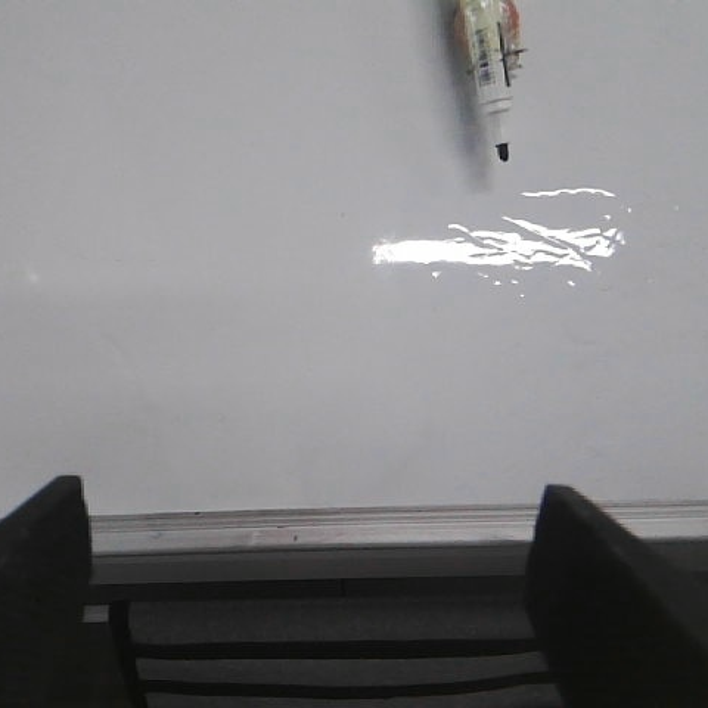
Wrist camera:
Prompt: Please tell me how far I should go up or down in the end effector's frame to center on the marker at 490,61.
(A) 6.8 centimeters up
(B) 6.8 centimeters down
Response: (A) 6.8 centimeters up

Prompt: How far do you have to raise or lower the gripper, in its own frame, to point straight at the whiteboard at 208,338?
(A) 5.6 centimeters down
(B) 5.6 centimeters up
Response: (A) 5.6 centimeters down

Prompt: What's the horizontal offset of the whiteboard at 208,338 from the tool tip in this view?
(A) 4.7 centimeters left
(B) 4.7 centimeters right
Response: (A) 4.7 centimeters left

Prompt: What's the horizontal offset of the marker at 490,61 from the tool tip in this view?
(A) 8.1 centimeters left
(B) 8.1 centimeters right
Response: (B) 8.1 centimeters right

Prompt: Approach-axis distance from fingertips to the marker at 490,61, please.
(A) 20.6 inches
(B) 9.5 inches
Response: (B) 9.5 inches

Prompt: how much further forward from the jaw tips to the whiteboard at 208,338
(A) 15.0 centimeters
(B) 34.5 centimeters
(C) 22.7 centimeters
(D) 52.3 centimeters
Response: (C) 22.7 centimeters

